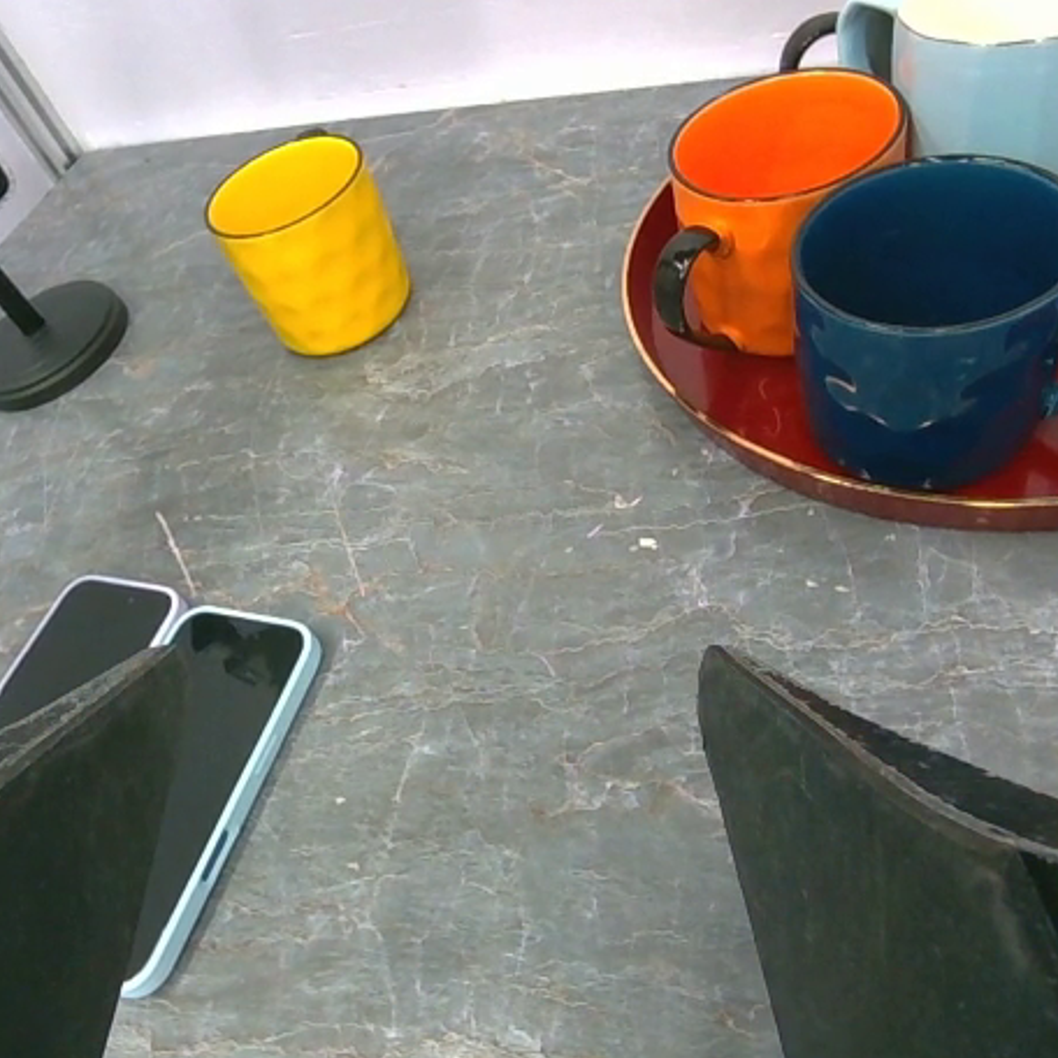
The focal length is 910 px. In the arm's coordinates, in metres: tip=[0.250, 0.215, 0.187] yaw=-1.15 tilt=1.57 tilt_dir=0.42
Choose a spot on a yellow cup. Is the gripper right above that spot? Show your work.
Yellow cup: at (300, 221)
Spot straight below the gripper: (631, 962)
Offset right in the picture ≈ -0.100 m
Offset up in the picture ≈ 0.318 m
Picture right, in the arm's axes = (cos(yaw), sin(yaw)) = (cos(-1.15), sin(-1.15)) = (0.408, -0.913)
Picture up, in the arm's axes = (-sin(yaw), cos(yaw)) = (0.913, 0.408)
Move = offset right × picture right + offset up × picture up = -0.100 × (0.408, -0.913) + 0.318 × (0.913, 0.408) = (0.250, 0.221) m
Goal = tip + move = (0.250, 0.215) + (0.250, 0.221) = (0.500, 0.436) m
Distance to move = √(0.250² + 0.221²) = 0.334 m
Lined up (within 0.02 m)? 0.334 ≥ 0.02, so no
